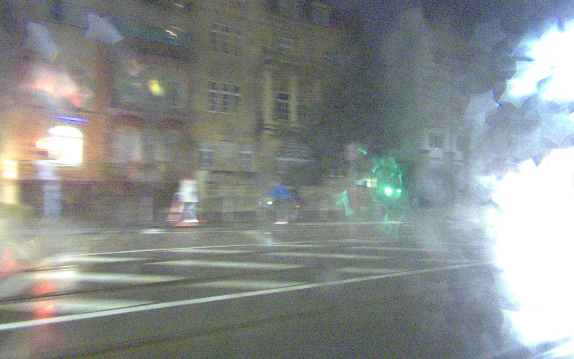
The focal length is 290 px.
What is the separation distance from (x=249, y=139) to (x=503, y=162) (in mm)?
30514

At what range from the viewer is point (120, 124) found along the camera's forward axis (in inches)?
718

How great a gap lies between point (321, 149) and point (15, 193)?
650 inches

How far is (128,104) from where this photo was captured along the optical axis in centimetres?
1840

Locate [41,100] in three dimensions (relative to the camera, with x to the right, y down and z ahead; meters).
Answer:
(-13.92, -4.41, 16.54)

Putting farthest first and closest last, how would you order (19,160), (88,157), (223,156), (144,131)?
(223,156)
(144,131)
(88,157)
(19,160)

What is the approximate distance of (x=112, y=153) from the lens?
59.3 feet

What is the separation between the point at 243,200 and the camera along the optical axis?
604 inches

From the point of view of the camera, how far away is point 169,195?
14.4 meters

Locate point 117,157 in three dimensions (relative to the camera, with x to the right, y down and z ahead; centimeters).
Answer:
(-1061, -141, 1821)

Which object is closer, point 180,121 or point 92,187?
point 92,187

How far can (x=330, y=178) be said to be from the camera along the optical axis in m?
24.5

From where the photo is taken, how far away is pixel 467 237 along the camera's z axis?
8.60 m

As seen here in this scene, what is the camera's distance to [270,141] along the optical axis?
20201mm

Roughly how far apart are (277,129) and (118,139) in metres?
10.1

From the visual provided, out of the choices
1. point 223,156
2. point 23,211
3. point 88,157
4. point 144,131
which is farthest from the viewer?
point 223,156

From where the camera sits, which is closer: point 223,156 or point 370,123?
point 370,123

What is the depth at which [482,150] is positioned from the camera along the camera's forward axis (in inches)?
1316

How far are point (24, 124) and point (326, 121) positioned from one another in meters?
16.9

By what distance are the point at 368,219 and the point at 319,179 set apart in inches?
291

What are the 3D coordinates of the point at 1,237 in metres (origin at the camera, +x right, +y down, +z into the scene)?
(-7.25, 1.35, 7.42)

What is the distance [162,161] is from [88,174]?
507cm

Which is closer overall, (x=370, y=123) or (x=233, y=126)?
(x=370, y=123)
